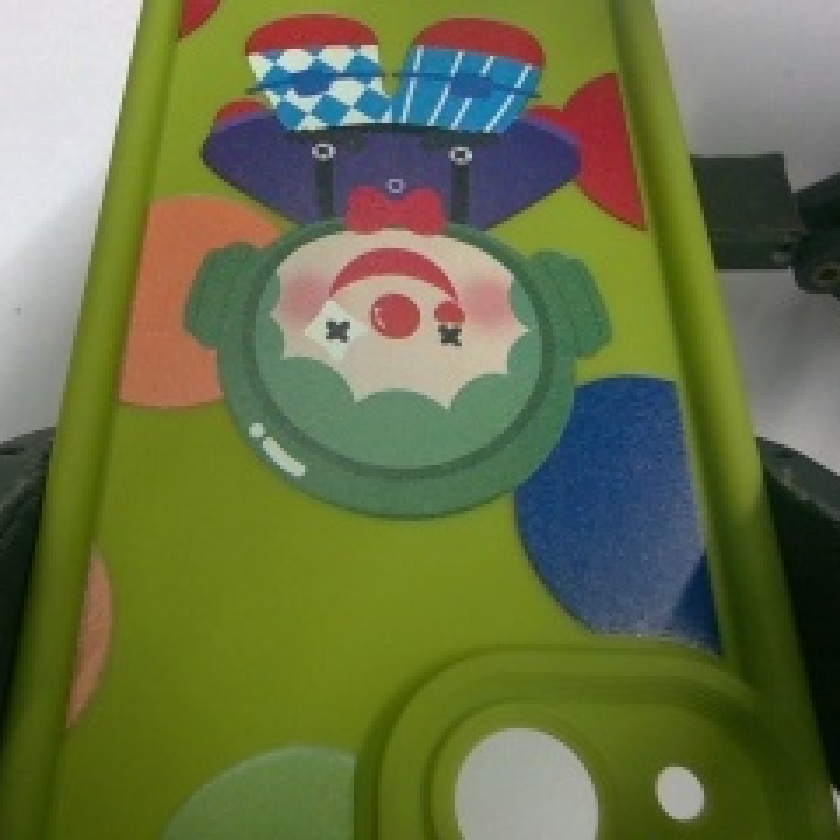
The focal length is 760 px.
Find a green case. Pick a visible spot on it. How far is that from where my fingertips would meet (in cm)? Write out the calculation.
Where the fingertips would meet: pixel (379, 470), depth ~ 11.4 cm
Green case: pixel (411, 561), depth ~ 7.2 cm
Ahead = object depth - fingertip depth = 7.2 - 11.4 = -4.2 cm
Right of the fingertips ~ 0.0 cm
Down from the fingertips ~ 0.6 cm
Total distance = sqrt(ahead**2 + right**2 + down**2) = sqrt((-4.2)**2 + 0.0**2 + 0.6**2) = 4.2 cm
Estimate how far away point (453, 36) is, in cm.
9.8
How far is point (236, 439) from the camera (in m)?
0.077
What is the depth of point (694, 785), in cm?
6.4
